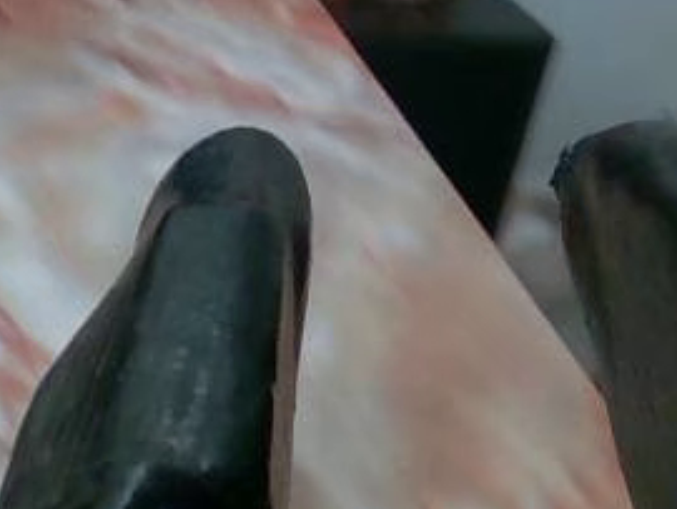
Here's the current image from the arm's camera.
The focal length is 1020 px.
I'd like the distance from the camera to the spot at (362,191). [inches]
~17.1 in
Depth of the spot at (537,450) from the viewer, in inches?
~12.9 in
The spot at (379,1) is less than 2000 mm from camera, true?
yes
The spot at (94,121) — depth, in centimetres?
~43.8 cm
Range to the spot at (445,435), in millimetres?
~323 mm
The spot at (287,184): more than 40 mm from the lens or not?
yes
